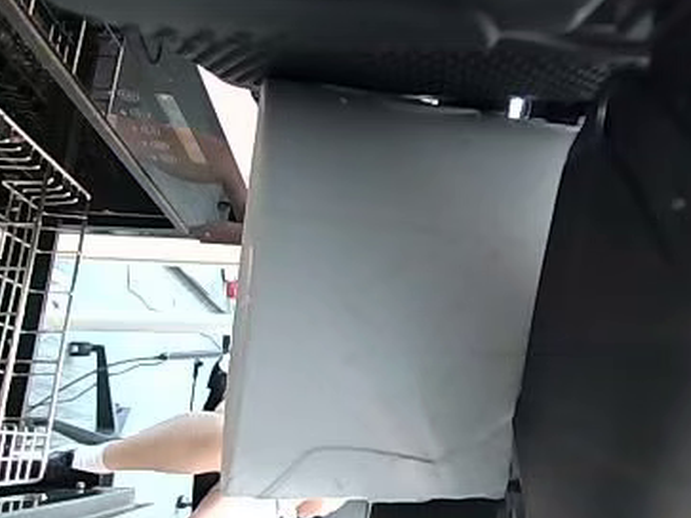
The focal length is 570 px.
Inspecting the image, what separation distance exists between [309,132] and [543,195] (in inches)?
1.30

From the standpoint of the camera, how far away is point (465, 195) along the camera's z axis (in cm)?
7.7

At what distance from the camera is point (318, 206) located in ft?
0.254

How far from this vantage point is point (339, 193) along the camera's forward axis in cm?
7.7

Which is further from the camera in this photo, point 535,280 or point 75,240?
point 75,240

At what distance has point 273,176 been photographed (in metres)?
0.077

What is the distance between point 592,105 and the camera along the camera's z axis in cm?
5.7

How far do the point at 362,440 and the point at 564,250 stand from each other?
0.038 metres

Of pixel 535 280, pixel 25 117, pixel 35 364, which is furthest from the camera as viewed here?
pixel 35 364

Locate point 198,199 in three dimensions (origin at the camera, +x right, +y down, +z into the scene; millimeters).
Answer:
(-151, -64, 637)

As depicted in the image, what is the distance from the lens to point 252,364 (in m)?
0.078

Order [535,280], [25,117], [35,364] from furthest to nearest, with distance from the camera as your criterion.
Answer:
[35,364]
[25,117]
[535,280]

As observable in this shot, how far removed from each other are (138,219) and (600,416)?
73.2cm

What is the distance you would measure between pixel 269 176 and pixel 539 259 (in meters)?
0.038

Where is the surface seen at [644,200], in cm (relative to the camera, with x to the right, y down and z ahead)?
(2.7, -0.5, 4.8)

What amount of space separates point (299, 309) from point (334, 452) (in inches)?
0.79

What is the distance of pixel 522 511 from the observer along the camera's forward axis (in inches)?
2.73

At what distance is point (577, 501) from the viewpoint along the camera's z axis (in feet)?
0.190

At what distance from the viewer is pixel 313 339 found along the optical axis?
3.07 inches

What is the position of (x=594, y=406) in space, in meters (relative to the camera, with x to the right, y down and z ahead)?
(0.026, 0.015, 0.055)

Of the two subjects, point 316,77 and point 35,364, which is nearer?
point 316,77
